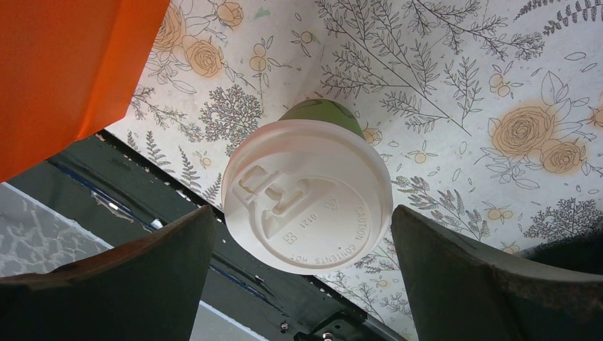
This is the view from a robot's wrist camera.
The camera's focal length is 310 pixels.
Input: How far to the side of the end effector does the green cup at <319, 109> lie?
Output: Right 1.1cm.
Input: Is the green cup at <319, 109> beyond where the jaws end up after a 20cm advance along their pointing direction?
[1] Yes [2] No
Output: 2
